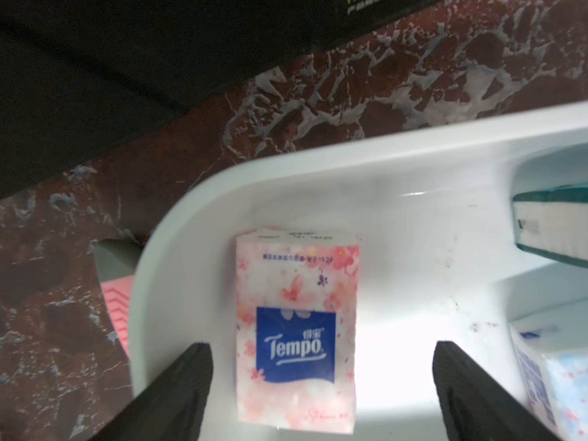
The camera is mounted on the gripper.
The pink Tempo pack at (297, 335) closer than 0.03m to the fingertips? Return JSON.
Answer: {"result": true}
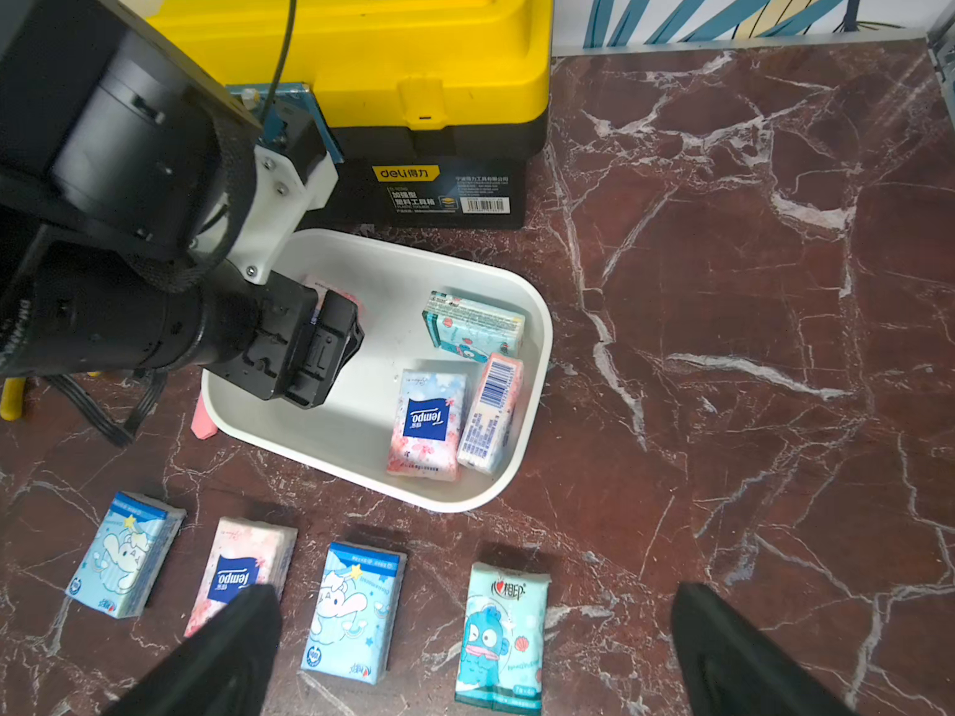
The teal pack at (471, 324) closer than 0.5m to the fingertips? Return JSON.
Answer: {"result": true}
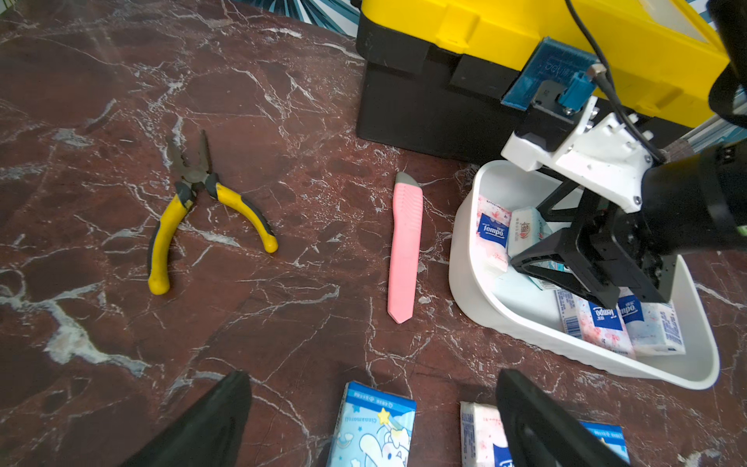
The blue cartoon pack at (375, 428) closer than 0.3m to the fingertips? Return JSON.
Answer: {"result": true}
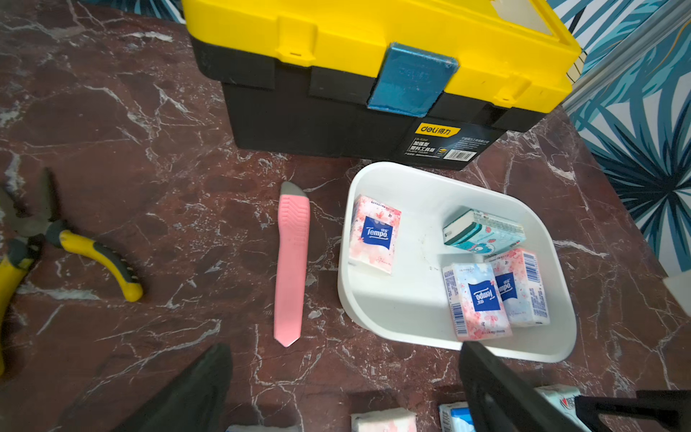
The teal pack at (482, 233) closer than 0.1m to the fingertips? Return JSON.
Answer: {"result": false}
